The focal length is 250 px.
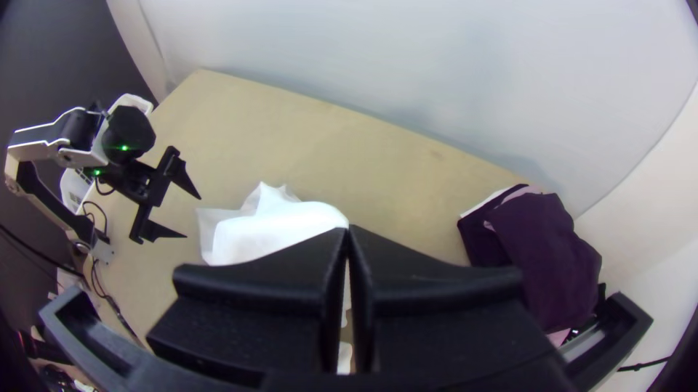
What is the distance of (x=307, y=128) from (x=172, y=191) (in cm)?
37.5

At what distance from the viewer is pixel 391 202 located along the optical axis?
0.480 metres

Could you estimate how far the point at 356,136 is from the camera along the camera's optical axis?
575 mm

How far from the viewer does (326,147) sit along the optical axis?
0.559 m

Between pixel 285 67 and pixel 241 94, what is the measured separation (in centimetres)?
15.8

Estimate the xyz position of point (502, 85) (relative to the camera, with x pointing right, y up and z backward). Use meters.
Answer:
(0.322, 0.171, -0.435)

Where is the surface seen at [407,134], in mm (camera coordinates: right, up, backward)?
(136, 75, -575)

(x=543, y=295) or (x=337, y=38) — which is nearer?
(x=543, y=295)

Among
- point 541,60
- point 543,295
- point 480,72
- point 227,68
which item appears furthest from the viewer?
point 227,68

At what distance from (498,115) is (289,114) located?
1.681 feet

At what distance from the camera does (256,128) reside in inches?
23.49

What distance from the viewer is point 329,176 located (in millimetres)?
516

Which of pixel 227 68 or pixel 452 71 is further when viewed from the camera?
pixel 227 68

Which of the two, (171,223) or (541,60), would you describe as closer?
(541,60)

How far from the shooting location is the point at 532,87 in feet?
1.307

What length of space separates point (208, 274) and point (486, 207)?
466mm

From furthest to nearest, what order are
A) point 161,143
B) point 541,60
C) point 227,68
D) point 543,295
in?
1. point 227,68
2. point 161,143
3. point 541,60
4. point 543,295

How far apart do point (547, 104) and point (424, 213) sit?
0.369 m

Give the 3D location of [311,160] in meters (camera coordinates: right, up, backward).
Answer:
(-0.083, 0.014, -0.539)

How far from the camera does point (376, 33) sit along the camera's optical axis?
479 millimetres

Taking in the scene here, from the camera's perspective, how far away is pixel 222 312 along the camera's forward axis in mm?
37

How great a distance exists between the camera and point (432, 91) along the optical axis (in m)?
0.535

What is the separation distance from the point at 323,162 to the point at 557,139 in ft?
1.868
